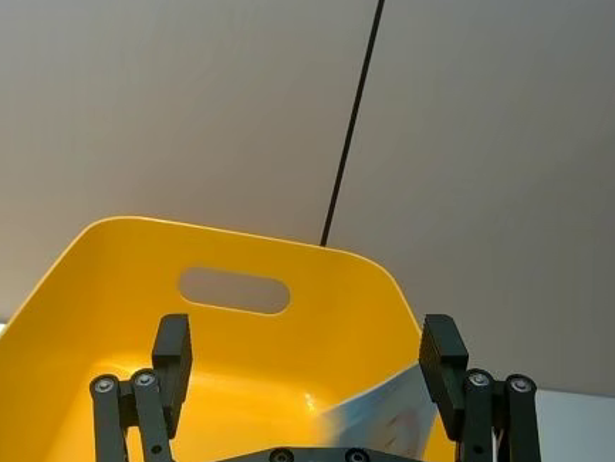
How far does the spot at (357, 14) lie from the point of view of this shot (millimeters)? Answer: 356 mm
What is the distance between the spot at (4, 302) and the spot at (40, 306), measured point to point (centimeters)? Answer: 17.7 cm
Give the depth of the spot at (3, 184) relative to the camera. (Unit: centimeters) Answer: 38.1 cm
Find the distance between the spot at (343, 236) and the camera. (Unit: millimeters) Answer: 425 mm
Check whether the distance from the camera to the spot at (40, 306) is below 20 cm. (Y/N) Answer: N
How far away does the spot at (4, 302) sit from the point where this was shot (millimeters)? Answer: 423 mm
